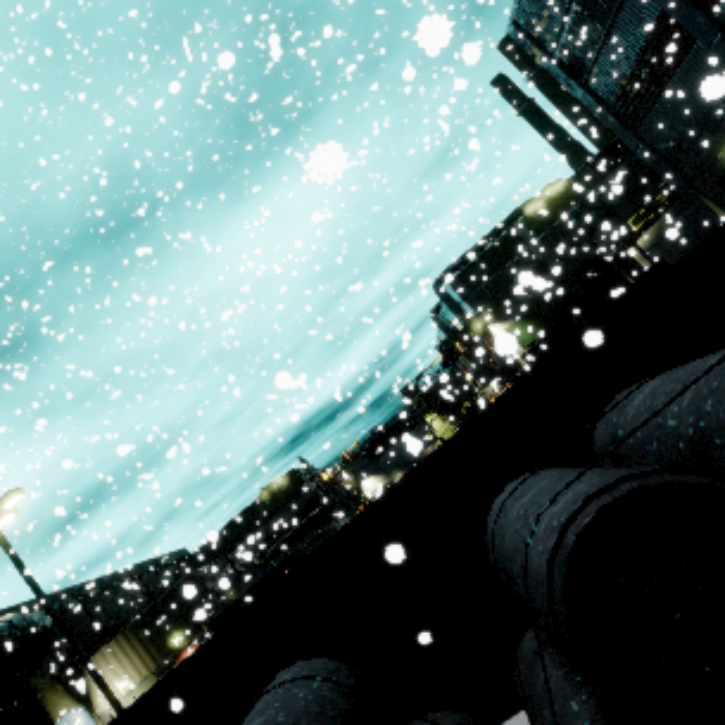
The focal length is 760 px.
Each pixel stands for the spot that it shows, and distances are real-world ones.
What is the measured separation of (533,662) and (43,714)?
15.0 m

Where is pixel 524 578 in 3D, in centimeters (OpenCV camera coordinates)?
(64, 90, 327)

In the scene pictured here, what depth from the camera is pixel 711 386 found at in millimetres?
3268

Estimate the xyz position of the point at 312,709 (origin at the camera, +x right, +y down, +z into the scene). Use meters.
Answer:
(-0.28, 1.82, 3.94)

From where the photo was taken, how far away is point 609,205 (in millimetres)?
76130

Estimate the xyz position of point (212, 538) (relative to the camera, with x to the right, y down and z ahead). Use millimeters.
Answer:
(-1840, 2131, 8936)

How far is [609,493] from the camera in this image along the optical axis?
2.81 meters

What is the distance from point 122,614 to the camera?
46104mm

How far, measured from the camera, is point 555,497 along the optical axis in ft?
10.8

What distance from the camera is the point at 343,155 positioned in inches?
115

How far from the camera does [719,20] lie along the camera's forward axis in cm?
2456

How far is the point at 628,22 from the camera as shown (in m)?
27.9

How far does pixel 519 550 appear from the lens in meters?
3.50
